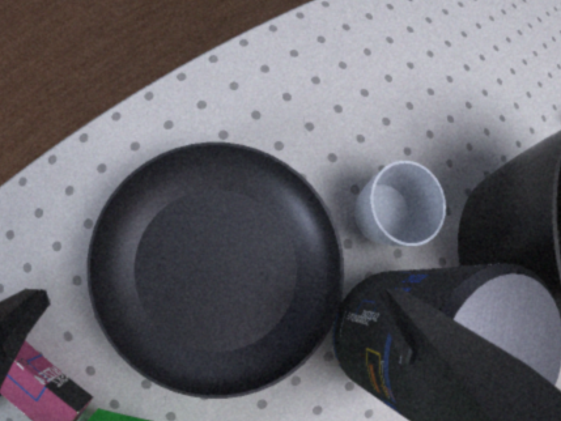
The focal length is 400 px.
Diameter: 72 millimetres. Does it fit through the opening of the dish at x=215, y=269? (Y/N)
Y
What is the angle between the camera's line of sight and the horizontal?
76°
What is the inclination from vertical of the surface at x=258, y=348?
61°
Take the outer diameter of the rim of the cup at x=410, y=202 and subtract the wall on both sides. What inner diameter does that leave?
43 millimetres
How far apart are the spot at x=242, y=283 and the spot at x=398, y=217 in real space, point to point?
103 millimetres
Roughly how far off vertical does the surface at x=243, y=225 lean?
90°
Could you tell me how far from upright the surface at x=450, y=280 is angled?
0°
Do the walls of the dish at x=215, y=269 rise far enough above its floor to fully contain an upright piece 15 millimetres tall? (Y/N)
Y
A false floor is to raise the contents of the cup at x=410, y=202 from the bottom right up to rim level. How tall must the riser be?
35 millimetres
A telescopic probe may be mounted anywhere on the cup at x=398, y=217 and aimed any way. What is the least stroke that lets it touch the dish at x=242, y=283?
18 millimetres
